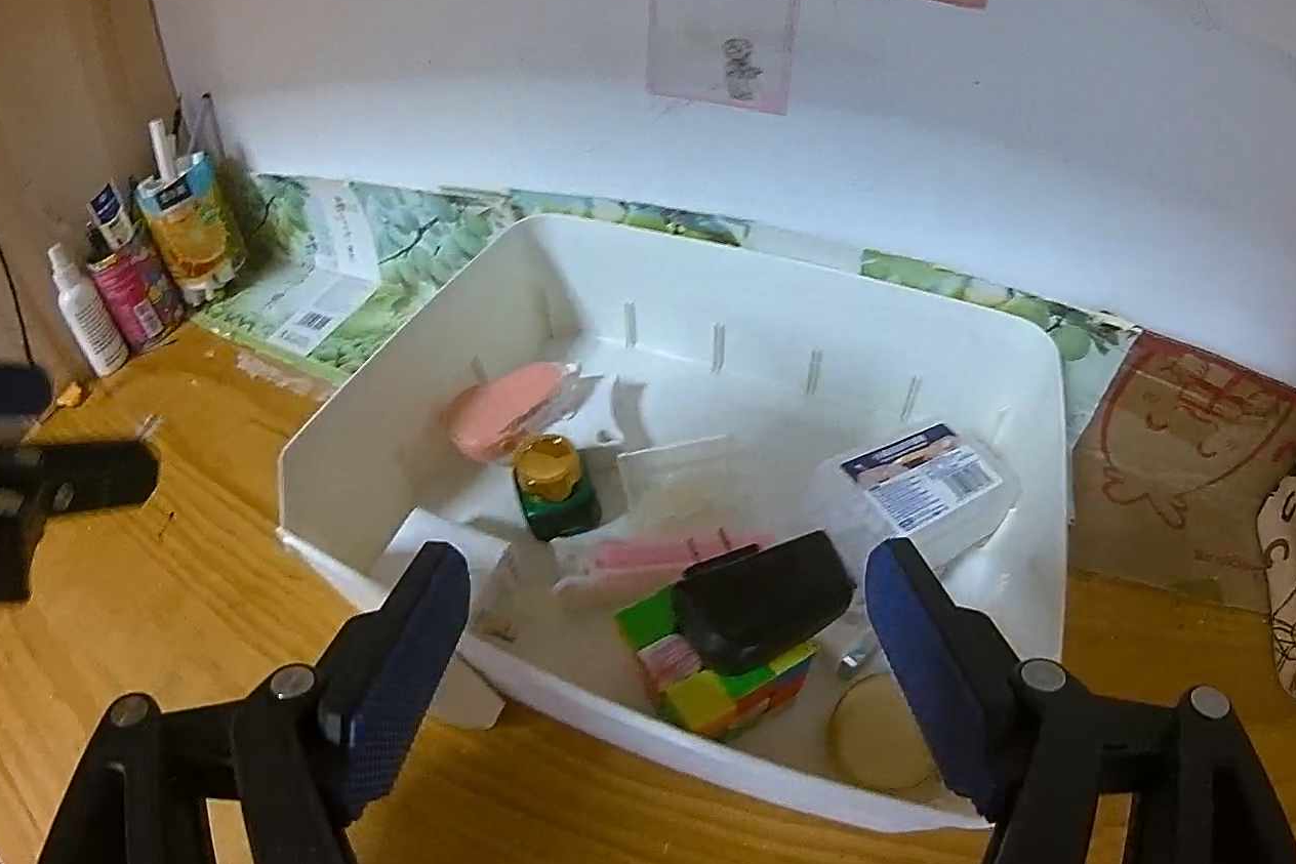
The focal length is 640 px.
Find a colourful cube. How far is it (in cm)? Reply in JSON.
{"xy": [723, 683], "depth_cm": 19.9}
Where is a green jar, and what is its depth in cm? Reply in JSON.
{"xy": [559, 483], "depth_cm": 28.7}
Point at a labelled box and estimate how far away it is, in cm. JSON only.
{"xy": [928, 478], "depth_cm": 25.8}
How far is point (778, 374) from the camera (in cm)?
37.6
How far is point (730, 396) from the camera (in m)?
0.378
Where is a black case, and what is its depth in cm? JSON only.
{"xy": [764, 595], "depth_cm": 19.9}
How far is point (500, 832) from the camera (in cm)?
20.3
